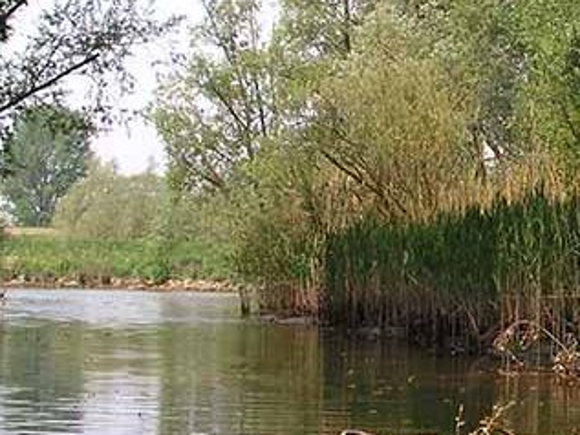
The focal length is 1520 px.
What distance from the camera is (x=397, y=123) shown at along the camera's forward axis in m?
29.0

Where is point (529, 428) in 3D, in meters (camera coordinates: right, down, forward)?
(1.97, 1.75, 12.44)

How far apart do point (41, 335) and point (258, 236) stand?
32.5ft

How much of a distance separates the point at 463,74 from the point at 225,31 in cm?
1634

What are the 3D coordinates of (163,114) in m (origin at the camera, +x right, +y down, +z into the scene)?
(-4.40, -3.64, 54.21)

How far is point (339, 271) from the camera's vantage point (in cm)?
2893

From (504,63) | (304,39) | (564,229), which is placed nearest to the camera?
(564,229)

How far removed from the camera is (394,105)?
29.4 m

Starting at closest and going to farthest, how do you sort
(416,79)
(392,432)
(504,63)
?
(392,432)
(416,79)
(504,63)

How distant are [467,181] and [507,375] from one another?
7.91 metres

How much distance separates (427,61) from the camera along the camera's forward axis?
31857mm

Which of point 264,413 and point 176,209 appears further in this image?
point 176,209

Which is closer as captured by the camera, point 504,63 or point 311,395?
point 311,395

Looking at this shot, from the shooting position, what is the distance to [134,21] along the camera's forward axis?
26.9 meters

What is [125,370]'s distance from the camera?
18489 mm

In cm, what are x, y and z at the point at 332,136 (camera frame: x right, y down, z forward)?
(86, -166, 3110)

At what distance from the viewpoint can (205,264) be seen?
6034 centimetres

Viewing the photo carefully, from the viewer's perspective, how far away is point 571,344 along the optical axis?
18.5m

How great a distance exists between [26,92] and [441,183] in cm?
741

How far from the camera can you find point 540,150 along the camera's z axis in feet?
72.1

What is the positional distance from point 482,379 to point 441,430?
5.19 metres

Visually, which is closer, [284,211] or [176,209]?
[284,211]

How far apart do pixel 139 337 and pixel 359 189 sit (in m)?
6.55
